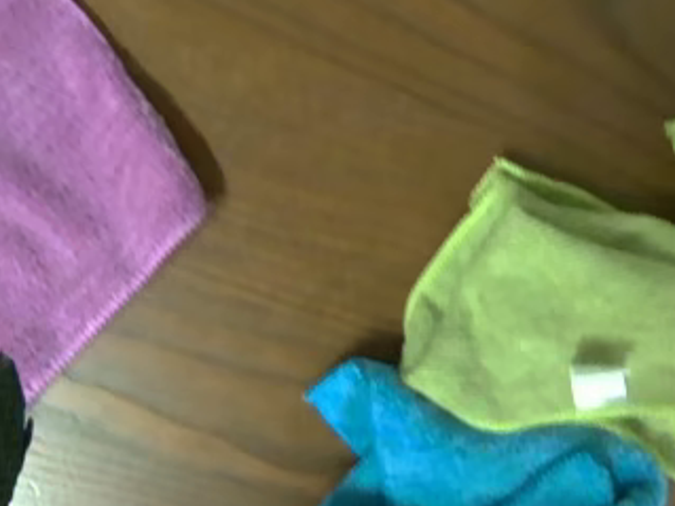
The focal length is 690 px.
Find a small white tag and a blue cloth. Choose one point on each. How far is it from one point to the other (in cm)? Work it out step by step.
Small white tag: at (597, 380), depth ≈ 28.0 cm
Blue cloth: at (447, 477), depth ≈ 28.8 cm
Difference across the image ≈ 7.4 cm
Depth difference = 28.8 - 28.0 = 0.8 cm
Distance = √(difference across the image² + depth difference²) = √(7.4² + 0.8²) = 7.4 cm
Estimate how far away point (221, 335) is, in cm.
30.7
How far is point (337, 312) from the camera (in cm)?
31.2
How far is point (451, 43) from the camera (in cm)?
32.1
